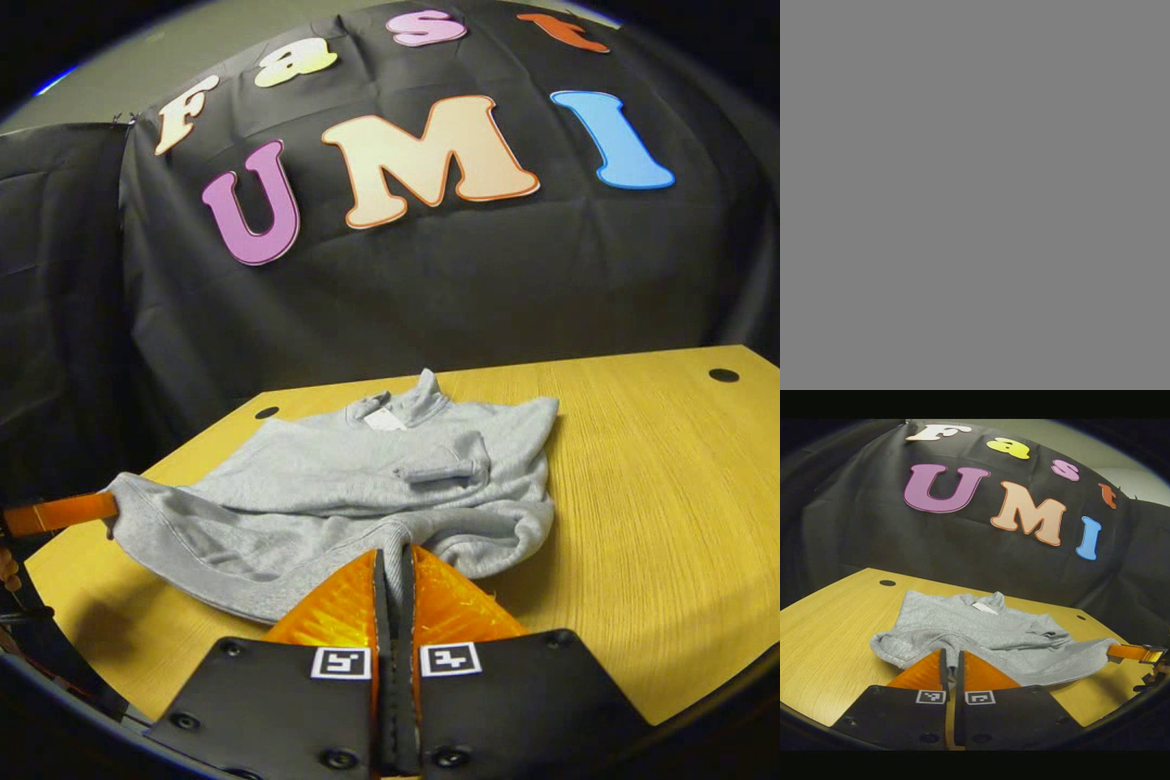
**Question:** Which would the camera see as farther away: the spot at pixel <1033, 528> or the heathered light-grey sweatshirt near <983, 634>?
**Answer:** the spot at pixel <1033, 528>

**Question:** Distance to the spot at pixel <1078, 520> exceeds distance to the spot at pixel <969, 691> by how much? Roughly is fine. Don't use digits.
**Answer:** six hundred thirteen millimetres

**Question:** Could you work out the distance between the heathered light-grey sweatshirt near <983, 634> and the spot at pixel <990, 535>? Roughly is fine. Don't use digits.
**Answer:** four hundred sixty-six millimetres

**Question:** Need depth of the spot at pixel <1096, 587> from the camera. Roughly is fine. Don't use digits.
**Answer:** seven hundred ninety-seven millimetres

